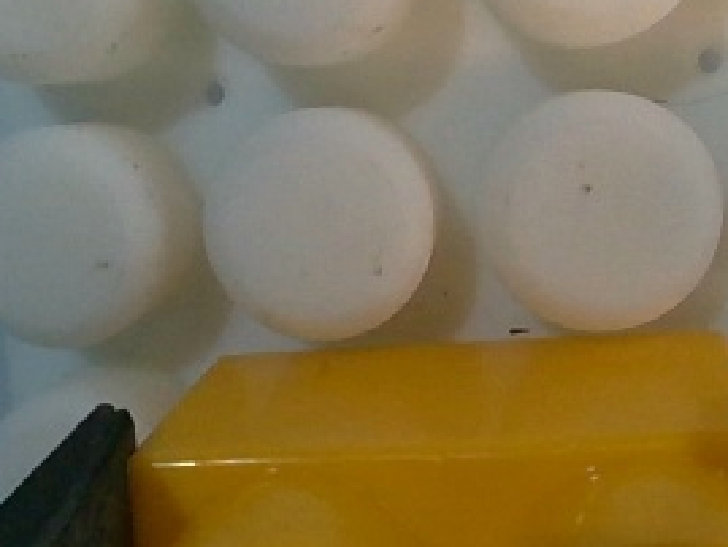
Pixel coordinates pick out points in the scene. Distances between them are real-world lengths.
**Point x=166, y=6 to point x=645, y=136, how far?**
5.7 cm

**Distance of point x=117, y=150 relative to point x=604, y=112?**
5.5 cm

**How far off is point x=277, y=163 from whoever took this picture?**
11.9 cm

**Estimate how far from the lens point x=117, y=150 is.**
12.4 cm

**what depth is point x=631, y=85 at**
12.3 cm

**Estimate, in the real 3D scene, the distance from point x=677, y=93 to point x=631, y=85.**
0.5 cm

